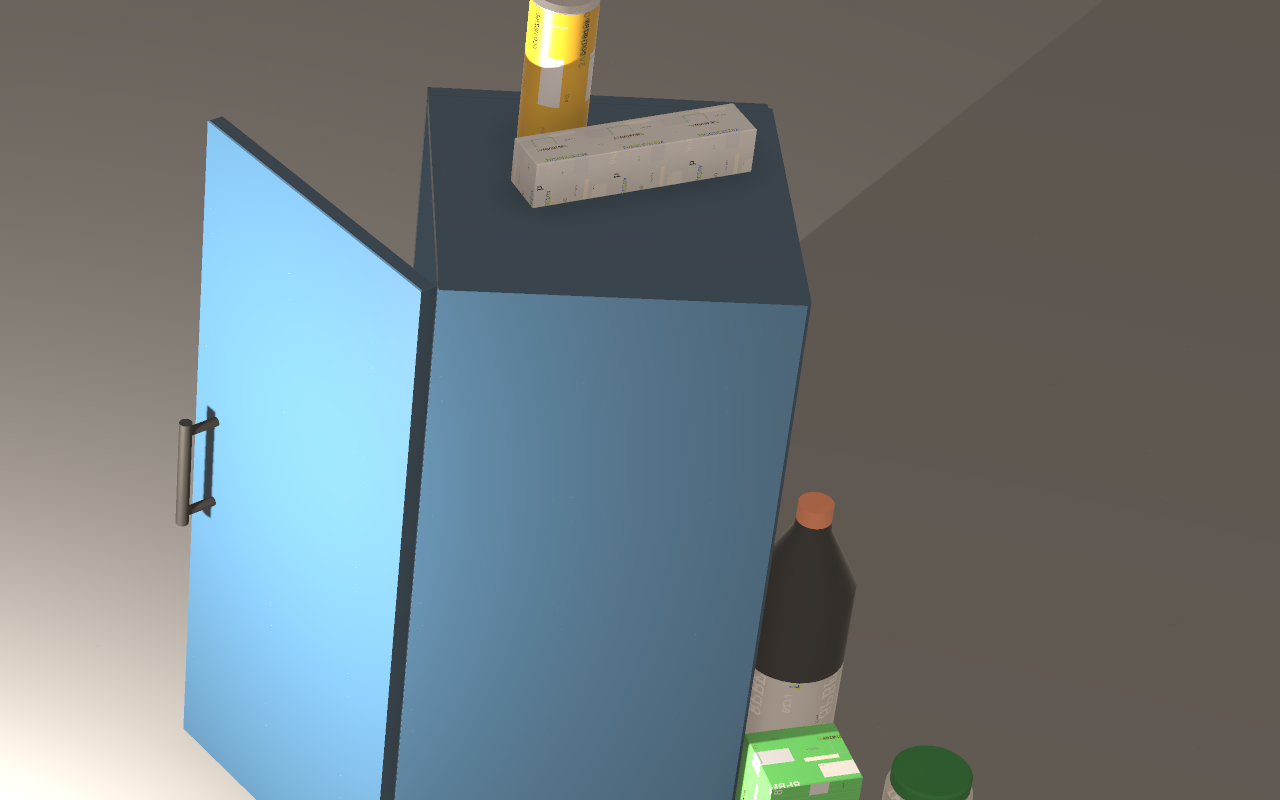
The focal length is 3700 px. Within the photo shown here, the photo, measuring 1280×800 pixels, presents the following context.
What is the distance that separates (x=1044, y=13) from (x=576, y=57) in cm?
171.7

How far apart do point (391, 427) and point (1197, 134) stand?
1.70m

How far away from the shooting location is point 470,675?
2.90 metres

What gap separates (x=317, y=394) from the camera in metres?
2.85

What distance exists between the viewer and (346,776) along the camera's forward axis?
3.00 meters

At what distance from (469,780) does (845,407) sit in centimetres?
86.9

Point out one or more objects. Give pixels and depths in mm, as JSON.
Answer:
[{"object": "box", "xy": [632, 155], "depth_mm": 2803}]

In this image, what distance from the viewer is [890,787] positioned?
3.10 m

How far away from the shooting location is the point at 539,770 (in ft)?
9.72

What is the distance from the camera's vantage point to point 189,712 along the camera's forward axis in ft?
10.43

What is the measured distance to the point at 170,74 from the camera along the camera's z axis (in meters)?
4.10

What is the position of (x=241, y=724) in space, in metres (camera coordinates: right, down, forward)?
(-0.335, 0.273, 3.112)

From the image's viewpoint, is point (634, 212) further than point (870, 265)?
No

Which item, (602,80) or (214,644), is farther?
(602,80)

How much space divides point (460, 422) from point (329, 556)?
0.707 ft

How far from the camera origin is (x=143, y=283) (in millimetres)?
3756

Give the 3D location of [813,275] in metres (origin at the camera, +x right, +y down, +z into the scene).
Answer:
(0.183, -0.131, 3.896)

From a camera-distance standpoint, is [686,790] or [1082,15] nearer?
[686,790]
